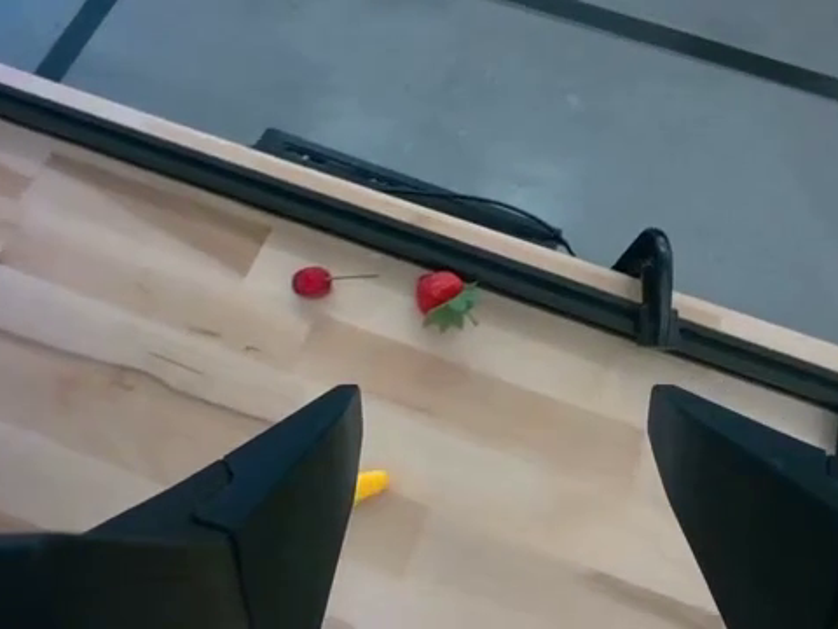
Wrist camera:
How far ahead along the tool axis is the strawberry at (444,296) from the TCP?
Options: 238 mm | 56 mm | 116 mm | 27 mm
238 mm
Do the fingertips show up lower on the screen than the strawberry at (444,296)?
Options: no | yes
yes
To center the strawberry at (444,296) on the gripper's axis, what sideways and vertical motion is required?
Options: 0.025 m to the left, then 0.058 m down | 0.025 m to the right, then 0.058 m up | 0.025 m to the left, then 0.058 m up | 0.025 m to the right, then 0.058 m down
0.025 m to the left, then 0.058 m down
